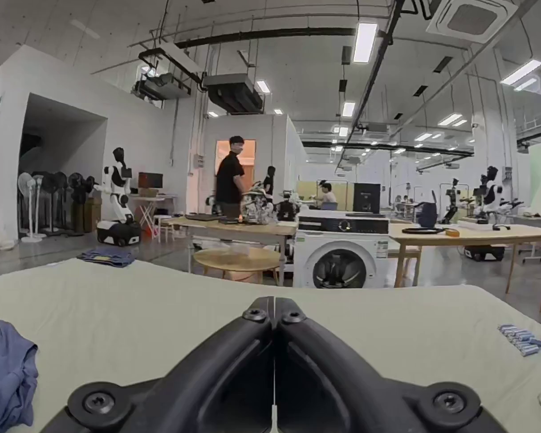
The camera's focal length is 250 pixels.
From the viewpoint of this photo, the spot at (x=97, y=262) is 3.5 ft away.
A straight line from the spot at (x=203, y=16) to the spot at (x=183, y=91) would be 6.7 ft long.
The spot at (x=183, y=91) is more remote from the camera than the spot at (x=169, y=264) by 8.2 ft.
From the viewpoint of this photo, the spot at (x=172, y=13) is 15.1 ft away.
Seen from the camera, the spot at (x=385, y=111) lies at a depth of 26.7 ft.
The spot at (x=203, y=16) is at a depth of 15.9 ft.
